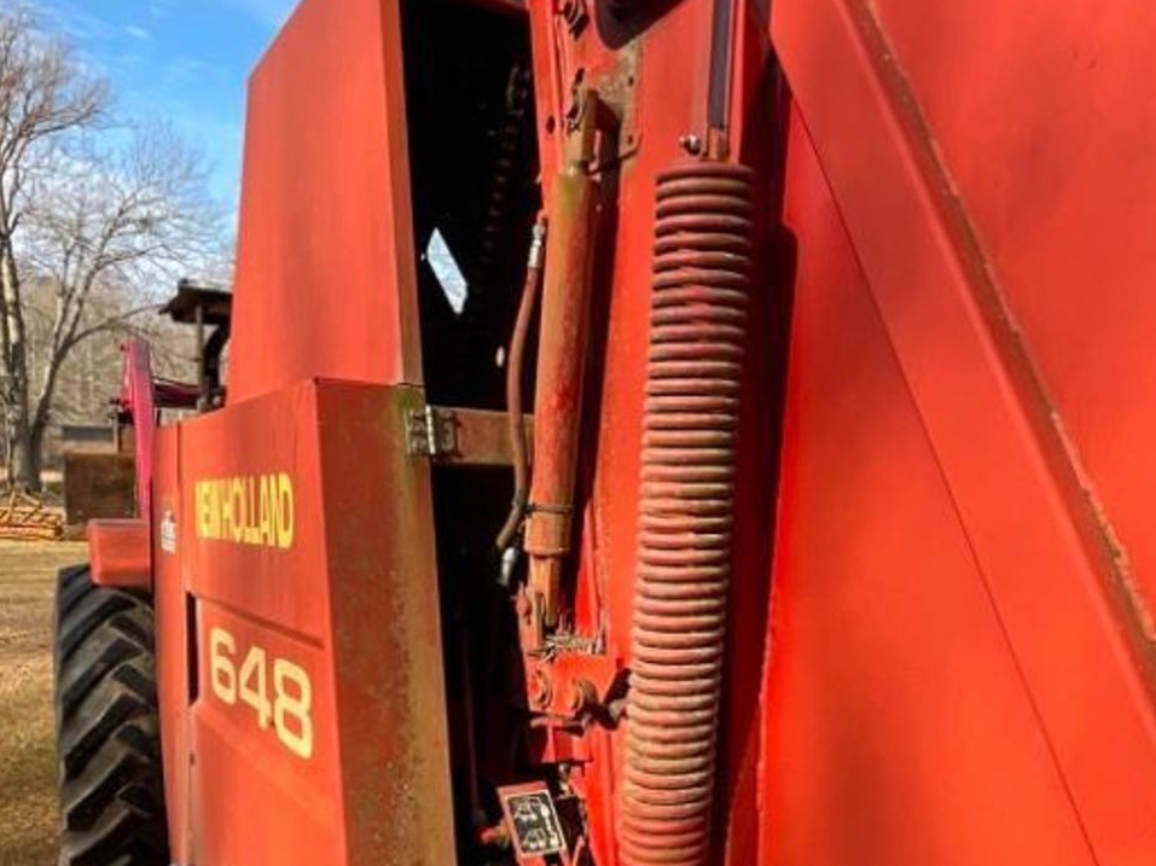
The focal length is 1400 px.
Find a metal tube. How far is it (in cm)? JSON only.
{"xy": [563, 359], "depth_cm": 181.8}
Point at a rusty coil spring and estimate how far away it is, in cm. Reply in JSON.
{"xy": [686, 509], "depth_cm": 156.6}
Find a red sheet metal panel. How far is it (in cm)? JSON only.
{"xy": [325, 753], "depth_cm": 190.6}
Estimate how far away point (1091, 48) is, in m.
1.26
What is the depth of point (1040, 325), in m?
1.31
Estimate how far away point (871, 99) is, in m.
1.44
